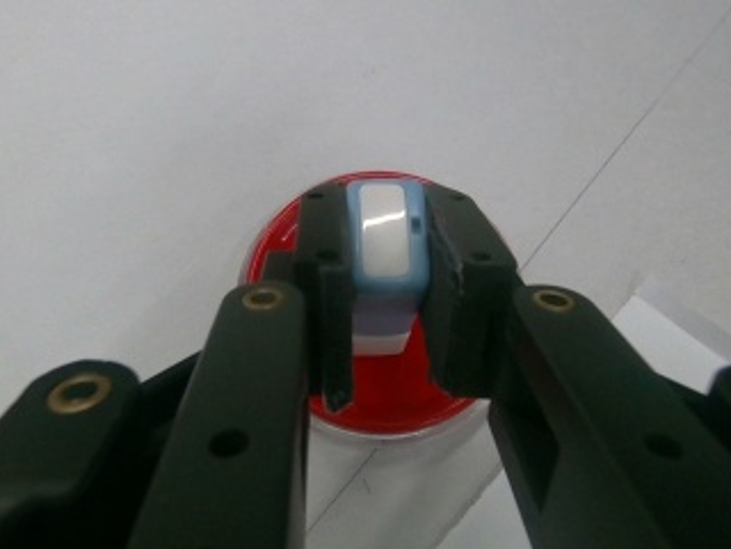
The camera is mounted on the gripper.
quick q: the shallow round dish at (366, 396) under 30 centimeters from the cam? True or false? True
Camera distance of the spot at (131, 458)? [cm] 6.0 centimeters
what depth is the spot at (266, 245) at
[cm] 13.9 centimeters
